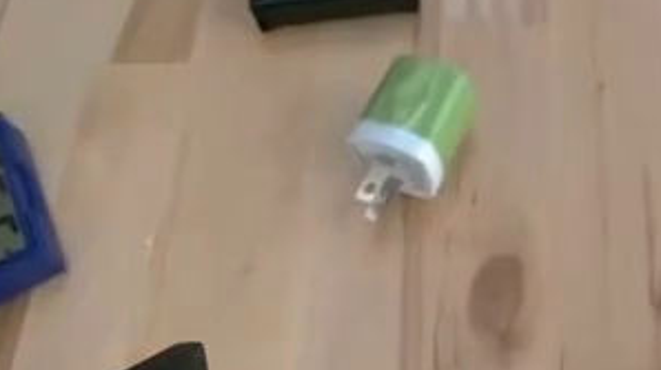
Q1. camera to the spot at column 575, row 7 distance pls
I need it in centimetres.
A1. That's 26.5 cm.

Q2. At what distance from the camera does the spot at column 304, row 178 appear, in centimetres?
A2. I'd estimate 25.2 cm.

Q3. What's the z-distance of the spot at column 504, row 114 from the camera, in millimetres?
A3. I'd estimate 250 mm.

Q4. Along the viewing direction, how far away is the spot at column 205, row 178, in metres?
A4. Around 0.259 m.

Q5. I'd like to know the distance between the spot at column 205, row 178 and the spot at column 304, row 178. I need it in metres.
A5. They're about 0.036 m apart.

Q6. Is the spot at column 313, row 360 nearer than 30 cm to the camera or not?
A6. Yes.

